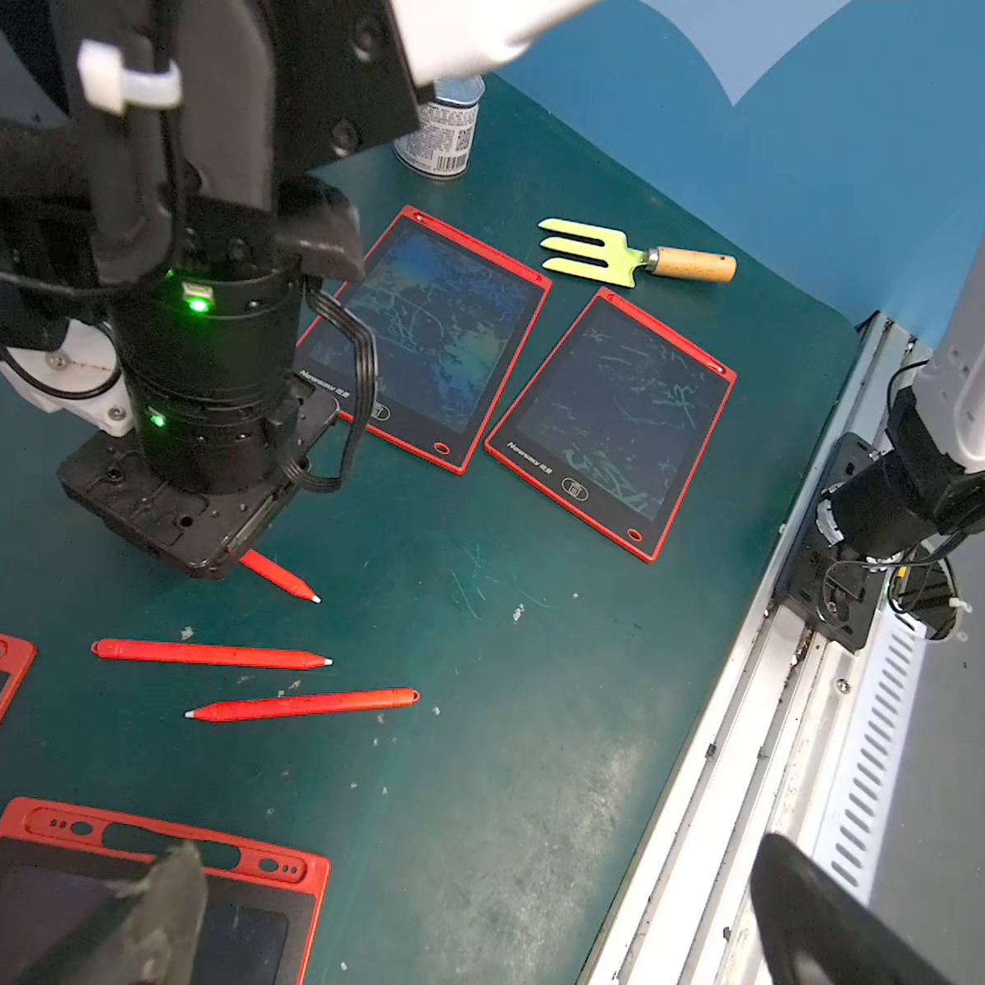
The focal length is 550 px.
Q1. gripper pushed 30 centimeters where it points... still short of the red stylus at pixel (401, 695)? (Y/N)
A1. N

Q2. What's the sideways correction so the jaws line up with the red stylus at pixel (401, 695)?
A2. 1.6 inches left

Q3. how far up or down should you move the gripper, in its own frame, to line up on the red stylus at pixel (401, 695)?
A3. 4.7 inches down

